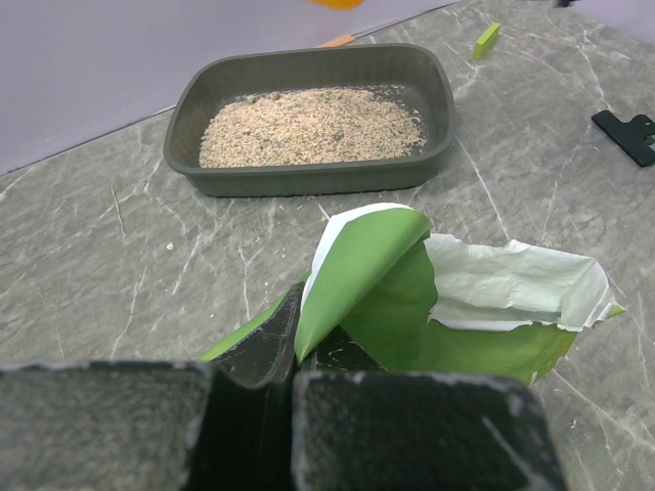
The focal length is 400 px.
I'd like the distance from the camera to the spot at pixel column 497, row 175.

19in

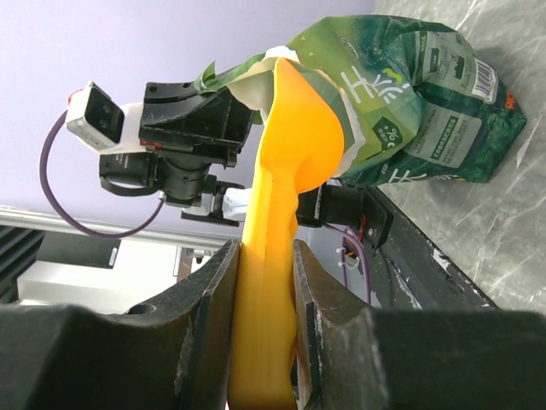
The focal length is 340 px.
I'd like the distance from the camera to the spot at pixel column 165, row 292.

3in

